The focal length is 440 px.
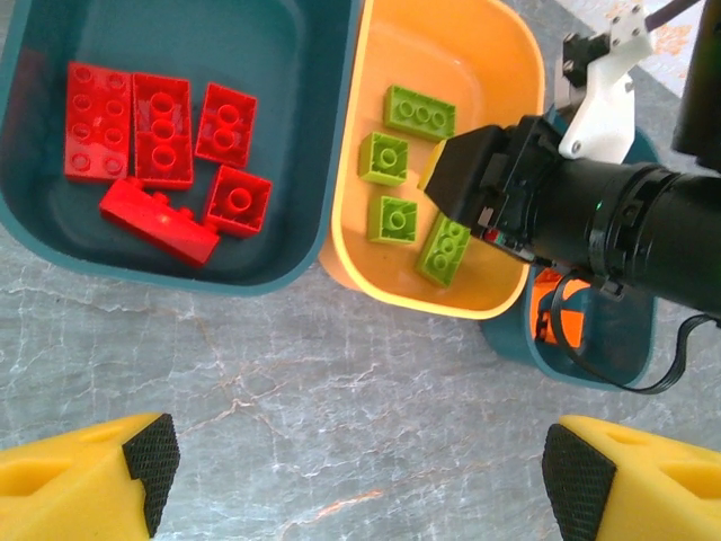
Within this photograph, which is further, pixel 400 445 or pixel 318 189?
pixel 400 445

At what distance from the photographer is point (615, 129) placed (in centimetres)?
24.1

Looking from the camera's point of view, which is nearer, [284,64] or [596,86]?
[596,86]

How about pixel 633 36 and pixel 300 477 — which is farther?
pixel 300 477

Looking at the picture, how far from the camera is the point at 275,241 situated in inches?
11.87

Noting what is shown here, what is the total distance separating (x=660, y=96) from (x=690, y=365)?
1.102 ft

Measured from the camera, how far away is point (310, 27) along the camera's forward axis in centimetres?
32.1

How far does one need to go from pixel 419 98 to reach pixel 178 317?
250 mm

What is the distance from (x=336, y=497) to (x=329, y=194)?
21.8 centimetres

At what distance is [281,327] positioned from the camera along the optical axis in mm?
311

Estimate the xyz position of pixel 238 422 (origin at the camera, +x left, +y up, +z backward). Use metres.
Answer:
(0.078, -0.100, -0.294)

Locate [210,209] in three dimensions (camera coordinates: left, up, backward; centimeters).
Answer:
(8.3, 3.6, -25.2)

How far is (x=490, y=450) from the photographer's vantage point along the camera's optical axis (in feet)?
1.275

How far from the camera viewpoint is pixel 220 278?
0.283 m

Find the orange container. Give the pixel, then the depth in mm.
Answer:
[452, 46], 371 mm

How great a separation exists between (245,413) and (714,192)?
27.9 cm

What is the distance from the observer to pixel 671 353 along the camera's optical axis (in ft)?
1.715

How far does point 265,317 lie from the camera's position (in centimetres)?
30.7
